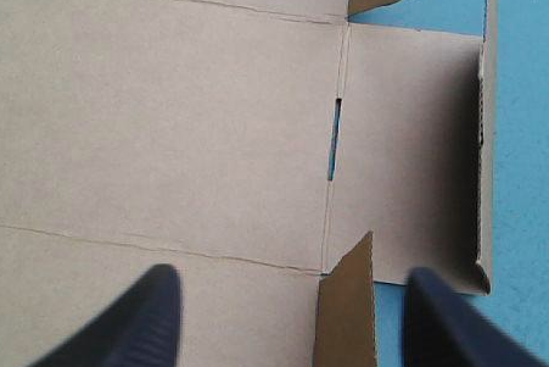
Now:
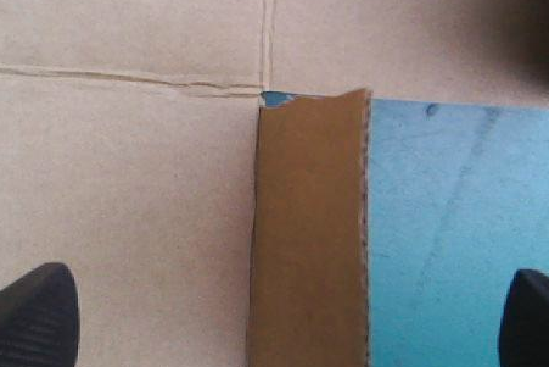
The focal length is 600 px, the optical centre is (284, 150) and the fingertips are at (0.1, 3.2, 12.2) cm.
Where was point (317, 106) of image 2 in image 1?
[347, 260]
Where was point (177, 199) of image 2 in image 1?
[274, 325]
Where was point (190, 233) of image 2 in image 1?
[280, 344]
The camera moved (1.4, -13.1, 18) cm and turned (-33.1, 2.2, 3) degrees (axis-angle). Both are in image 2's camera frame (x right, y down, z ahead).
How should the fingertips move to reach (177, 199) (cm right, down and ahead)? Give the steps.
Same point in image 1: (274, 325)
Lens distortion: small
With the camera's turn undone = (274, 325) rotated by (33.1, -2.2, -3) degrees = (250, -31)
Shift in y = -31 - 199 = -230 px
Pixels from centre = -31 - 150 = -181 px
Depth = (focal length * move down - pixels from centre * move ahead) / shift = (600 * (-13.1) - (-181) * 18) / (-230) = (-7860 - (-3258)) / (-230) = -4602 / (-230) = 20.0 cm
Right of the camera = (x - centre x) * depth / focal length = (177 - 284) * 20.0 / 600 = -3.6 cm
Down from the camera = (y - centre y) * depth / focal length = (199 - 150) * 20.0 / 600 = 1.6 cm
From the fingertips = (right, down, depth) - fingertips = (-3.6, 1.6, 20.0) - (0.1, 3.2, 12.2) = (-3.7, -1.6, 7.8) cm
If I closed now, would that point be between the fingertips? no
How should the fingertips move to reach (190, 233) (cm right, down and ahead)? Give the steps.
Same point in image 1: (280, 344)
Lens distortion: small
With the camera's turn undone = (280, 344) rotated by (33.1, -2.2, -3) degrees = (257, -12)
Shift in y = -12 - 233 = -245 px
Pixels from centre = -12 - 150 = -162 px
Depth = (focal length * move down - pixels from centre * move ahead) / shift = (600 * (-13.1) - (-162) * 18) / (-245) = (-7860 - (-2916)) / (-245) = -4944 / (-245) = 20.2 cm
Right of the camera = (x - centre x) * depth / focal length = (190 - 284) * 20.2 / 600 = -3.2 cm
Down from the camera = (y - centre y) * depth / focal length = (233 - 150) * 20.2 / 600 = 2.8 cm
From the fingertips = (right, down, depth) - fingertips = (-3.2, 2.8, 20.2) - (0.1, 3.2, 12.2) = (-3.3, -0.4, 8.0) cm
If I closed now, would that point be between the fingertips? no
